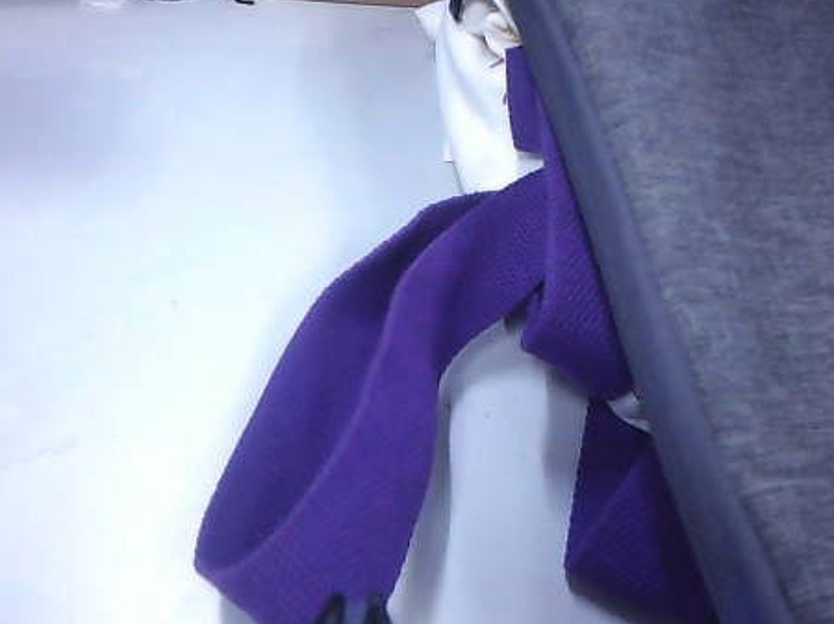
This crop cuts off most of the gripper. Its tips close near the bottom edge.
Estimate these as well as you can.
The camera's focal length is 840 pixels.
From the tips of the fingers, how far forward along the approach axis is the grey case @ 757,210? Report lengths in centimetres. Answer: 12.6
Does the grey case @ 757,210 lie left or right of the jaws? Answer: right
